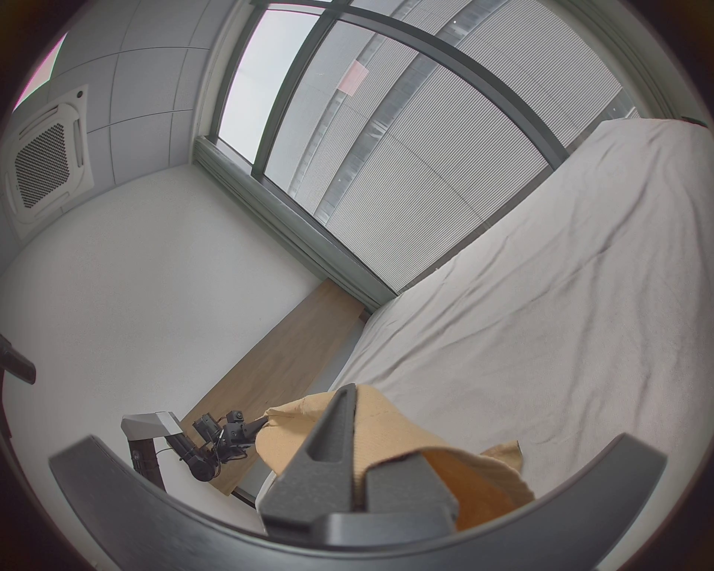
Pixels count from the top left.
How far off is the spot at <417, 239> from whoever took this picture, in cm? 123.1 centimeters
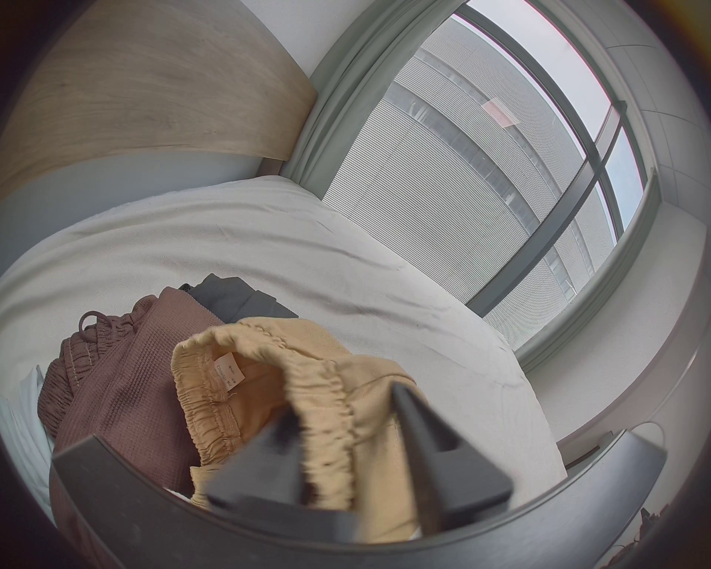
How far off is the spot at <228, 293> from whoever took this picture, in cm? 20.5 centimeters
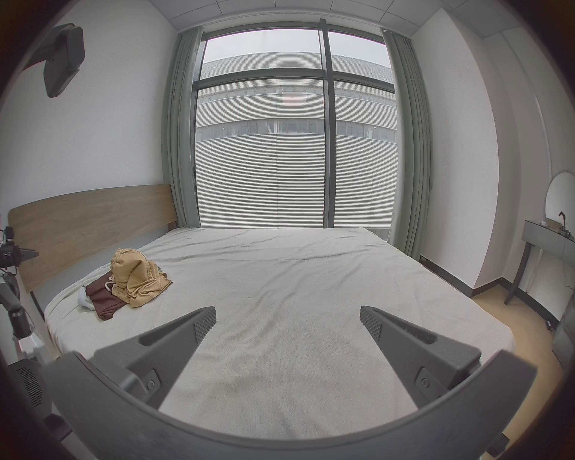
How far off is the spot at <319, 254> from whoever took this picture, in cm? 89.8 centimeters
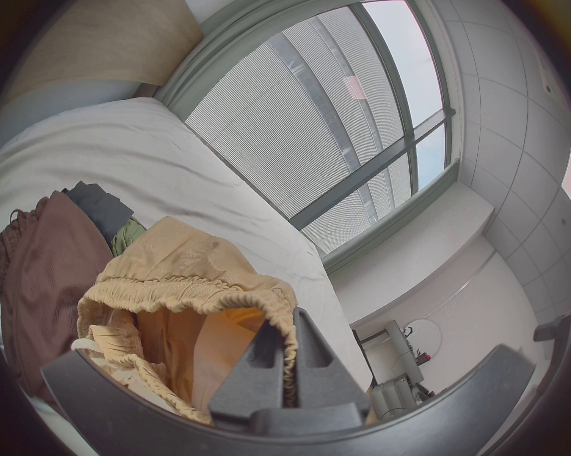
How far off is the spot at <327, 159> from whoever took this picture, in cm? 132.7 centimeters
